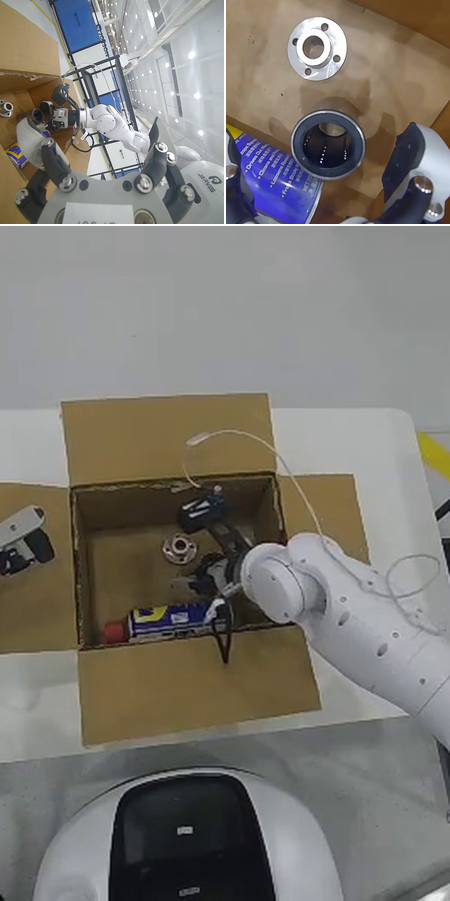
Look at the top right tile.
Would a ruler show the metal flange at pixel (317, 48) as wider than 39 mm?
yes

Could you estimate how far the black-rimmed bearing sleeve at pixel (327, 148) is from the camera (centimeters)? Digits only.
14.3

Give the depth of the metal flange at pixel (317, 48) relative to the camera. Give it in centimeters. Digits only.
15.3

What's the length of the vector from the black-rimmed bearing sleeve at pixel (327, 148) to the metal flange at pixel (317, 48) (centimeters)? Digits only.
9.3

